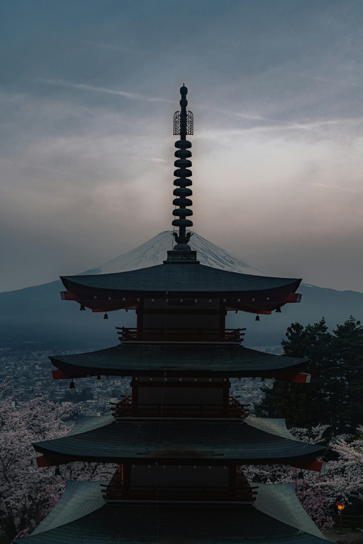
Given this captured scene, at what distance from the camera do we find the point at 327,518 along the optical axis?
31.2 meters

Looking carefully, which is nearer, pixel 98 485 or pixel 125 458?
pixel 125 458

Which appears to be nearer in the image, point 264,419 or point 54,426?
point 264,419

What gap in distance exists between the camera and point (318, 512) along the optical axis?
31391 mm

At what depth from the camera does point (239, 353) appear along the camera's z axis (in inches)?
523

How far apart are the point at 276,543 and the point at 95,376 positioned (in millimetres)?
6983

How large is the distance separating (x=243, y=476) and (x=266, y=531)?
8.57 ft

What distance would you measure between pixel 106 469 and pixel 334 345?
26.4 m

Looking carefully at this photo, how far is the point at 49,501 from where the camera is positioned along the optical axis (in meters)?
28.2

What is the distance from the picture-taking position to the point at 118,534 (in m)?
11.4

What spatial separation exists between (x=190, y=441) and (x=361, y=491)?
81.6 ft

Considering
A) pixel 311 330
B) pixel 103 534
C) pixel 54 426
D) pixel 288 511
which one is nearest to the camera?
pixel 103 534

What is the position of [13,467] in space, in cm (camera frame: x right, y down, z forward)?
(-1195, 1388, 2917)

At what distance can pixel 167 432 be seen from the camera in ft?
41.7

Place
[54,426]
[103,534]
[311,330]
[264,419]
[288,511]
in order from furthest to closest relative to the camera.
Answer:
[311,330] → [54,426] → [264,419] → [288,511] → [103,534]

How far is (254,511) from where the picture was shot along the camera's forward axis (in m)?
12.2

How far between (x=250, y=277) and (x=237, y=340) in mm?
2156

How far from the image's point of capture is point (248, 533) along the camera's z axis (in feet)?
37.4

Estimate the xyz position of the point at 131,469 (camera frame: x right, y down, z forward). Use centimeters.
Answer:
(-156, 612, 1273)

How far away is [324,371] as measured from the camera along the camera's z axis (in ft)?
139

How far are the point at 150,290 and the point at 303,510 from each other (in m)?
9.87

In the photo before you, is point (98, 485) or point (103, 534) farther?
point (98, 485)

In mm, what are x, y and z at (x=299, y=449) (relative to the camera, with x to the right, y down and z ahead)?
(3432, 5161, 11922)
